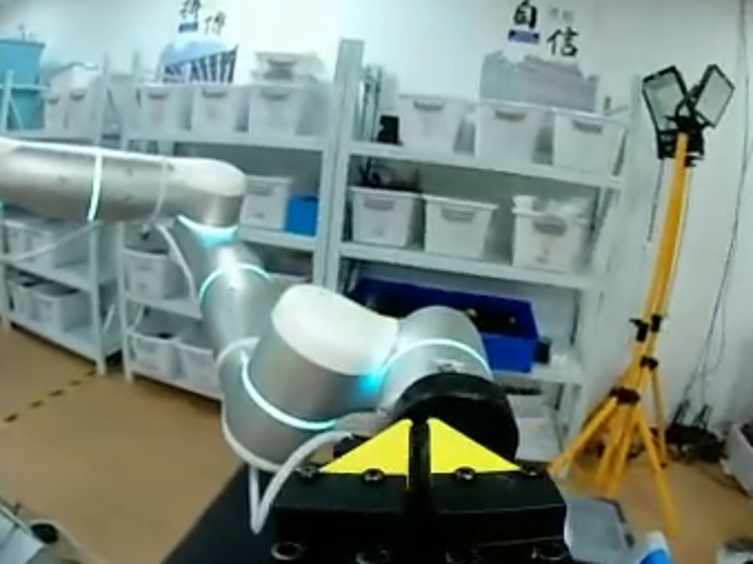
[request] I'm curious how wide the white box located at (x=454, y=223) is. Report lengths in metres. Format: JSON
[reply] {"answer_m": 0.25}
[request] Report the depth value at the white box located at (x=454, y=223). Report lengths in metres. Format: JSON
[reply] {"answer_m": 1.86}
